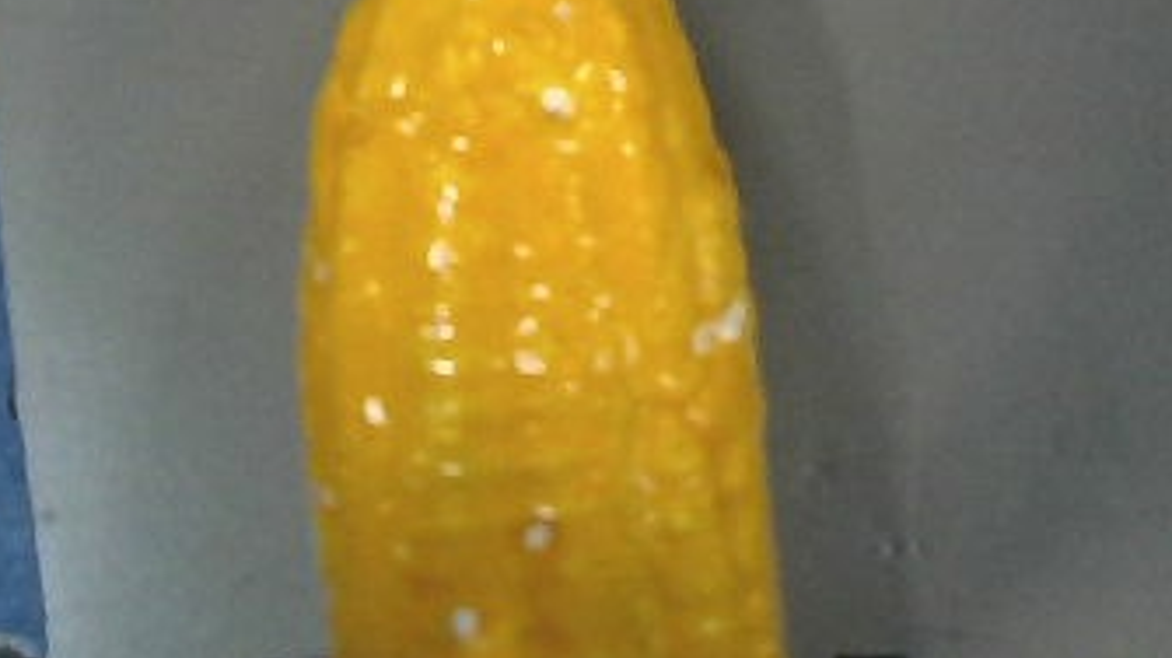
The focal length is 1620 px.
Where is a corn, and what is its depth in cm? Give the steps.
Position in the image: (533, 386)
Opposite edges: (312, 459), (761, 412)
Span in the image = sqrt((761 - 312)^2 + (459 - 412)^2) = 451 px
Real span ≈ 3.8 cm
Distance from the camera = focal length * real span / span in the image = 1620 * 3.8 / 451 = 13.6 cm
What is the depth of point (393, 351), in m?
0.133
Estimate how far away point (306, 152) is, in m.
0.161
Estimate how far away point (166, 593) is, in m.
0.165
